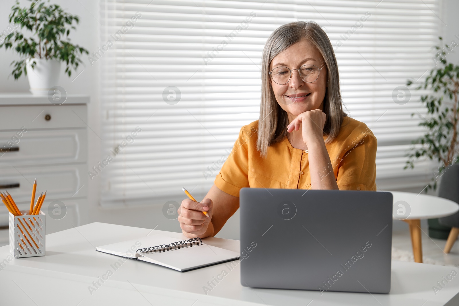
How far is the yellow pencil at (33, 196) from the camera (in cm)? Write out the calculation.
Opposite edges: (35, 178), (30, 214)
Physical size across the view ≈ 10.8 cm
Size in the image = sqrt((35 - 30)^2 + (214 - 178)^2) = 36 px
Focal length ≈ 440 px
Depth = focal length * physical size / size in the image = 440 * 10.8 / 36 = 132.0 cm
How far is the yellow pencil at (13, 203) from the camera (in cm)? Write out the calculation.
Opposite edges: (5, 191), (21, 215)
Physical size across the view ≈ 8.2 cm
Size in the image = sqrt((21 - 5)^2 + (215 - 191)^2) = 29 px
Depth = focal length * physical size / size in the image = 440 * 8.2 / 29 = 124.4 cm
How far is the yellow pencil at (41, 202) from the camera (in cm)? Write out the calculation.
Opposite edges: (45, 190), (36, 214)
Physical size across the view ≈ 7.5 cm
Size in the image = sqrt((45 - 36)^2 + (214 - 190)^2) = 26 px
Depth = focal length * physical size / size in the image = 440 * 7.5 / 26 = 126.9 cm
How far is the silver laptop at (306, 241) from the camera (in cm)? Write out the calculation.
Opposite edges: (240, 238), (391, 243)
Physical size across the view ≈ 33.2 cm
Size in the image = sqrt((391 - 240)^2 + (243 - 238)^2) = 151 px
Depth = focal length * physical size / size in the image = 440 * 33.2 / 151 = 96.7 cm
